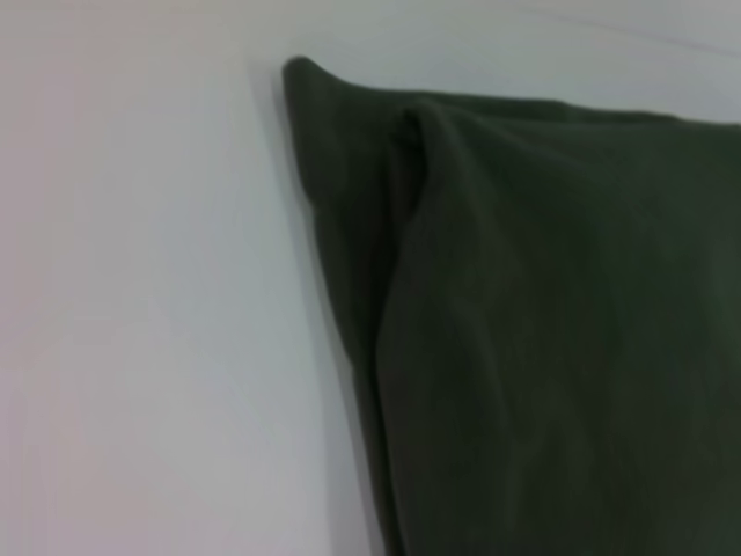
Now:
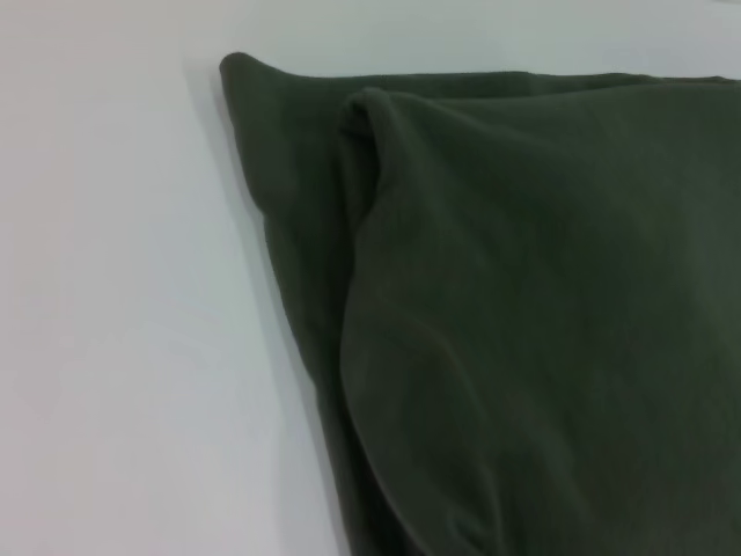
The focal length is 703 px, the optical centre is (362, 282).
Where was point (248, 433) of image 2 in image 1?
[290, 406]
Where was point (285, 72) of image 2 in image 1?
[339, 80]
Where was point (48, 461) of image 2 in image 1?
[109, 412]
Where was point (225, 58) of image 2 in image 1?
[287, 61]
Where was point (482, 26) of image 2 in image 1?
[520, 55]
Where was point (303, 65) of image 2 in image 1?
[356, 75]
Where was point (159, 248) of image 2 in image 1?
[218, 229]
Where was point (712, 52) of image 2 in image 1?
[731, 100]
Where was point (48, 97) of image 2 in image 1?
[125, 81]
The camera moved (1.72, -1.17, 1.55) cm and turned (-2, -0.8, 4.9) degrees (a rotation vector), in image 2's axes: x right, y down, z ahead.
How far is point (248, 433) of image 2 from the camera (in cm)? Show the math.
Match in image 1: (290, 406)
Lens distortion: small
Without the rotation = (290, 406) rotated by (2, 0.8, -4.9) degrees = (310, 386)
Parallax in x = 310 - 248 = 62 px
Pixels from centre = 310 - 362 = -52 px
Depth = (focal length * move right - pixels from centre * move ahead) / parallax = (703 * 1.72 - (-52) * 1.55) / 62 = (1209.16 - (-80.6)) / 62 = 1289.76 / 62 = 20.8 cm
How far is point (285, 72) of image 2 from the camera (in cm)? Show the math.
Match in image 1: (339, 80)
Lens distortion: small
Without the rotation = (339, 80) rotated by (2, 0.8, -4.9) degrees = (330, 56)
Parallax in x = 330 - 285 = 45 px
Pixels from centre = 330 - 362 = -32 px
Depth = (focal length * move right - pixels from centre * move ahead) / parallax = (703 * 1.72 - (-32) * 1.55) / 45 = (1209.16 - (-49.6)) / 45 = 1258.76 / 45 = 28.0 cm
